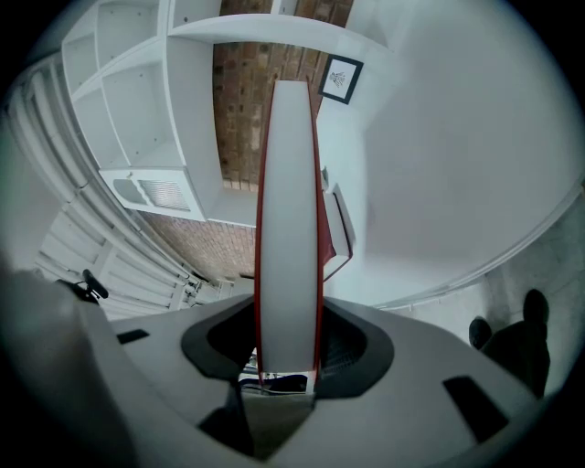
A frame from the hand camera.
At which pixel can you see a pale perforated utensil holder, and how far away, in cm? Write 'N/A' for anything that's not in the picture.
N/A
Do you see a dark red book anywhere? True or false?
True
